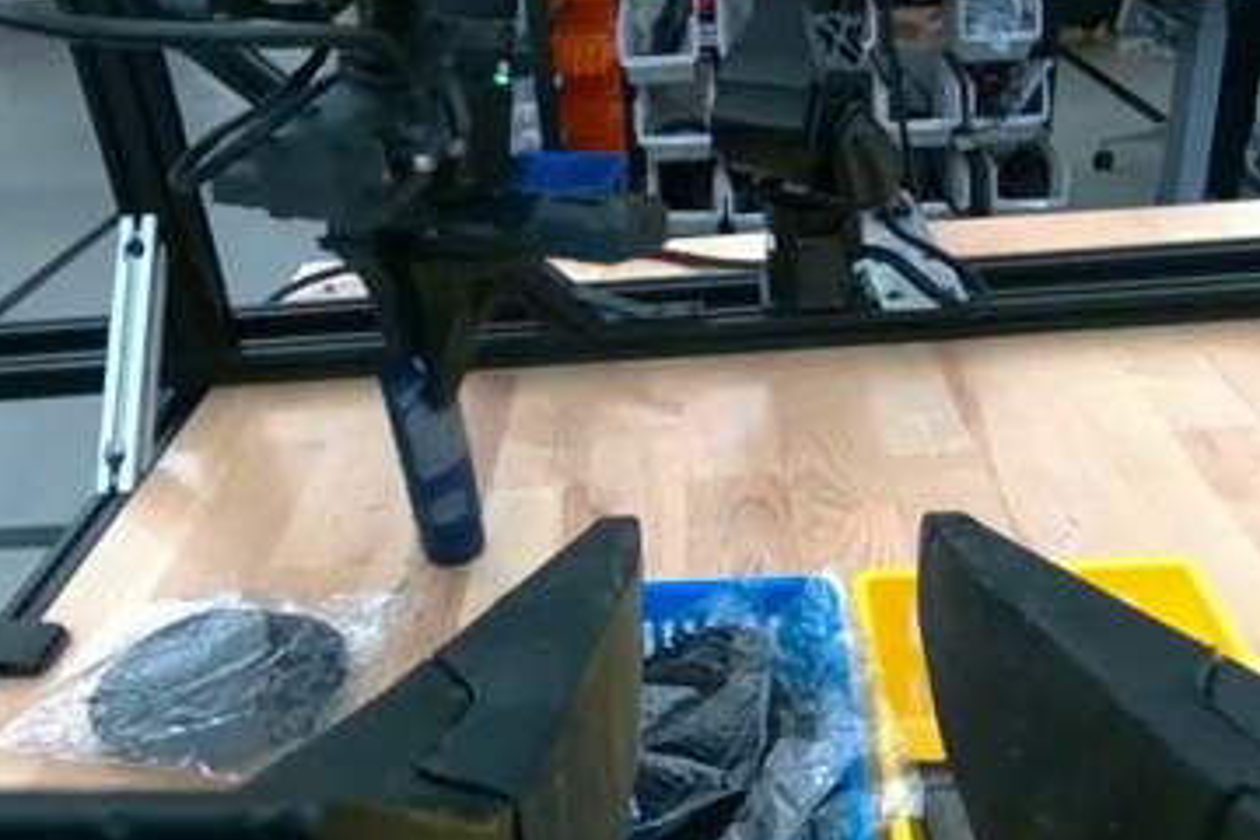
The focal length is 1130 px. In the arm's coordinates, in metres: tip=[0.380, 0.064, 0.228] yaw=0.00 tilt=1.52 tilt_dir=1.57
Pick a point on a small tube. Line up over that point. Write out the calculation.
Small tube: pixel (435, 467)
Where the gripper would land: below the picture
Error right in the picture ≈ -0.121 m
Error up in the picture ≈ 0.315 m
Picture right, in the arm's axes = (cos(yaw), sin(yaw)) = (cos(0.00), sin(0.00)) = (1.000, 0.000)
Picture up, in the arm's axes = (-sin(yaw), cos(yaw)) = (0.000, 1.000)
Move = error right × picture right + error up × picture up = -0.121 × (1.000, 0.000) + 0.315 × (0.000, 1.000) = (-0.121, 0.315) m
Target = tip + move = (0.380, 0.064) + (-0.121, 0.315) = (0.259, 0.379) m
Length of the move = √((-0.121)² + 0.315²) = 0.337 m
Lined up before moving (within 0.02 m)? 0.337 ≥ 0.02, so no
